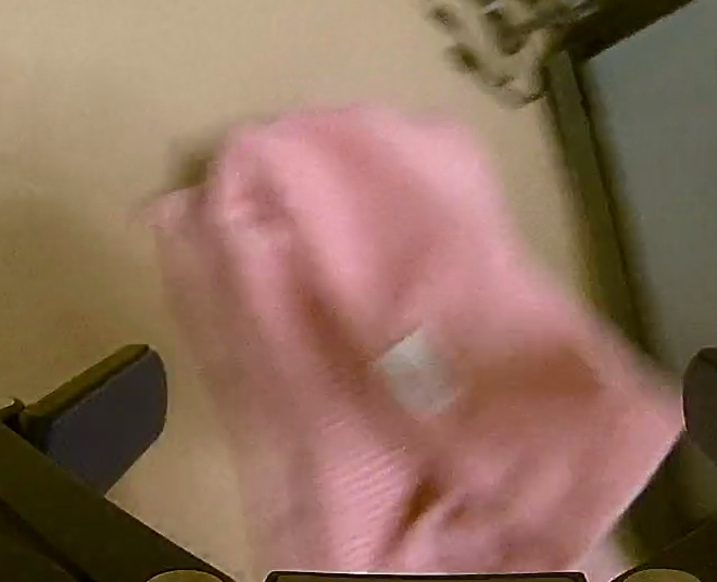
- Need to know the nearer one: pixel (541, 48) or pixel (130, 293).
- Pixel (130, 293) sits closer.
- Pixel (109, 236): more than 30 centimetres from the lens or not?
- Nope.
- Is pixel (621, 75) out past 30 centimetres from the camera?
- Yep.
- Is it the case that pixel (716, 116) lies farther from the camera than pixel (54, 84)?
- Yep.
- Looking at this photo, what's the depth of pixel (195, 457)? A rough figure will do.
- Close to 25 centimetres.
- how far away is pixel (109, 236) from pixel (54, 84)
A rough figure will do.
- Roughly 5 centimetres.
